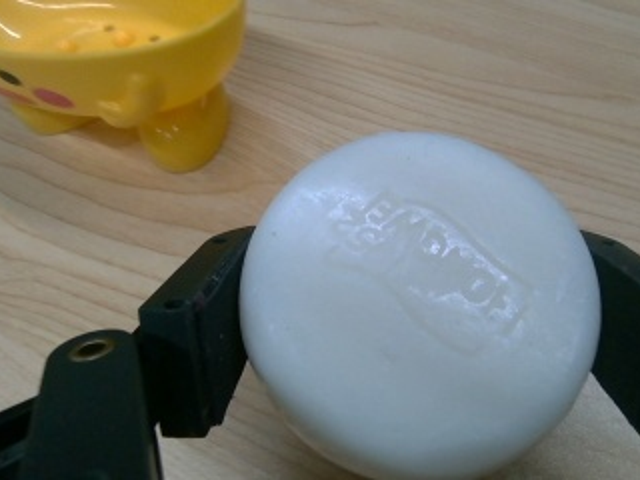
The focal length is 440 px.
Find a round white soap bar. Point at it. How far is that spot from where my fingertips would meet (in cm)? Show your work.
Where the fingertips would meet: at (405, 265), depth ≈ 11.2 cm
Round white soap bar: at (421, 289), depth ≈ 7.1 cm
Ahead = object depth - fingertip depth = 7.1 - 11.2 = -4.1 cm
Right of the fingertips ≈ -0.1 cm
Down from the fingertips ≈ 0.1 cm
Straight-line distance = √(ahead² + right² + down²) = √((-4.1)² + (-0.1)² + 0.1²) = 4.1 cm
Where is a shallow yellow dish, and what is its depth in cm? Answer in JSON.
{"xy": [123, 63], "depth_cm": 11.4}
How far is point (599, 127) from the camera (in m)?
0.167
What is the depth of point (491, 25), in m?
0.197
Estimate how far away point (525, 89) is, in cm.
17.8
